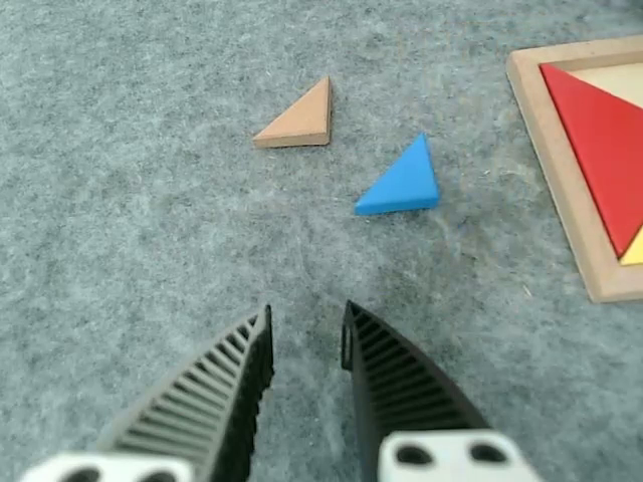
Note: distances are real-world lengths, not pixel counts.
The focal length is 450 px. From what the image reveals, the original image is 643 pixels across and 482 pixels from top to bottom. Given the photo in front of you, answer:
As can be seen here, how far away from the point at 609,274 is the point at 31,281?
228 mm

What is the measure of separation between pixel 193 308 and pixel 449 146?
13.1 centimetres

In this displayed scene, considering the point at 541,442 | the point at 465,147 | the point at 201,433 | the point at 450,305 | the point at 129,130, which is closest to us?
the point at 201,433

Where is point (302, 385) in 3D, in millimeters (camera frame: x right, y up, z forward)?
(-5, -52, 164)

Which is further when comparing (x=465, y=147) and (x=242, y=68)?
(x=242, y=68)

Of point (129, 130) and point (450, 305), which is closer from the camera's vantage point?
point (450, 305)

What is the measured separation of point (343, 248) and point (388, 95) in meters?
0.084

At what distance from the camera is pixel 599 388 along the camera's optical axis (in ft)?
0.509

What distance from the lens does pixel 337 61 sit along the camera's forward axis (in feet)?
0.766

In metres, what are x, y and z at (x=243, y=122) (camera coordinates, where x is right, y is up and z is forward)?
(-0.036, 0.058, 0.221)

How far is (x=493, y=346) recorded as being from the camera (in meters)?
0.164

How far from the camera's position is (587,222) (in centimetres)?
17.7

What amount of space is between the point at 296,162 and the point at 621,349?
0.479 feet

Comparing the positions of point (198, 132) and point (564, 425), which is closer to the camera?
point (564, 425)

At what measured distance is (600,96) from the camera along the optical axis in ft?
0.645

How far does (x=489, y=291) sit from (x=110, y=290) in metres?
0.151

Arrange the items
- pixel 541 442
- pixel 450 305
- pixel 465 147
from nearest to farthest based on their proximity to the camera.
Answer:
pixel 541 442 < pixel 450 305 < pixel 465 147

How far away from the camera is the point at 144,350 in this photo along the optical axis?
174 millimetres

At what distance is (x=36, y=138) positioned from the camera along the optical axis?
0.744ft

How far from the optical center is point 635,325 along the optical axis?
163 millimetres

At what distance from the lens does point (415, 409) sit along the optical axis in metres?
0.090

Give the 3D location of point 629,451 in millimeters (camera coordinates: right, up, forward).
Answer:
(101, -68, 146)

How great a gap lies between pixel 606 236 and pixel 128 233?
19.3 cm
